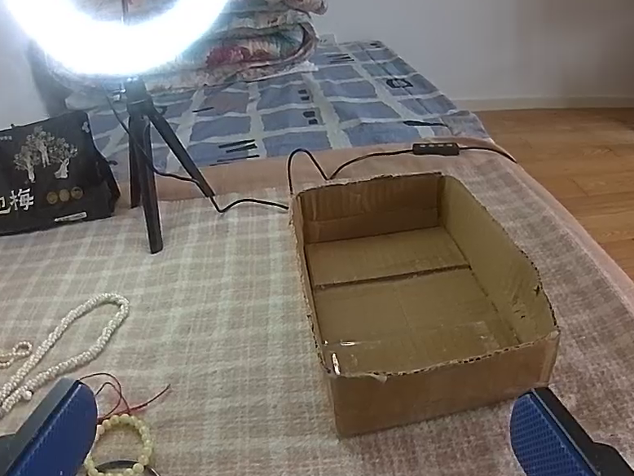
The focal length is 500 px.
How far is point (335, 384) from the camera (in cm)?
29.4
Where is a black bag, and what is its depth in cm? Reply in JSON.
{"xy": [34, 176], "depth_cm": 61.0}
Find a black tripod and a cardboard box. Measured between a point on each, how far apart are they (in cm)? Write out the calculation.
Black tripod: pixel (143, 113), depth: about 55.7 cm
Cardboard box: pixel (428, 312), depth: about 41.5 cm
Offset across the image: about 35.9 cm
Depth offset = 55.7 - 41.5 = 14.2 cm
Total distance = sqrt(offset across the image^2 + depth offset^2) = sqrt(35.9^2 + 14.2^2) = 38.6 cm
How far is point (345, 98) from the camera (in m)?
1.048
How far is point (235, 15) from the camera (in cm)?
117.1
